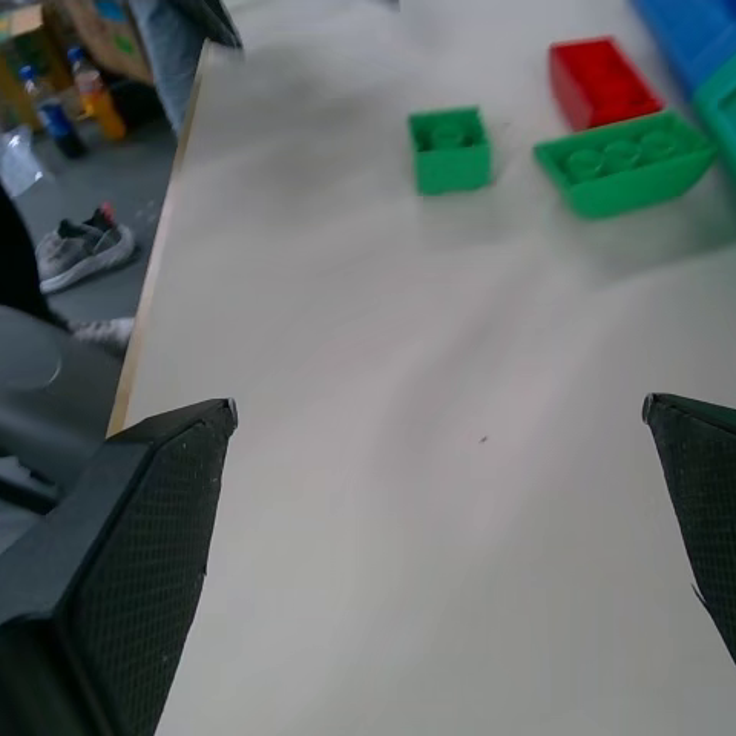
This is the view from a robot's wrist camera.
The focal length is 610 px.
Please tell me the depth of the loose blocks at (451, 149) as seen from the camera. 24.7 cm.
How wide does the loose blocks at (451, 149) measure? 3.0 cm.
